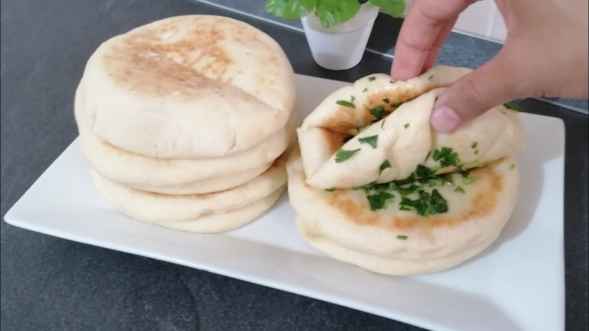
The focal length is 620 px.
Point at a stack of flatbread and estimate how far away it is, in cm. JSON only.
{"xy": [401, 175], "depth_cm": 36.3}
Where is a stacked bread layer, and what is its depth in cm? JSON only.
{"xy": [189, 121], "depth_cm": 34.6}
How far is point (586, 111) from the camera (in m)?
0.50
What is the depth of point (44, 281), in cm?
38.7
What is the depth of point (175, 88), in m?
0.36
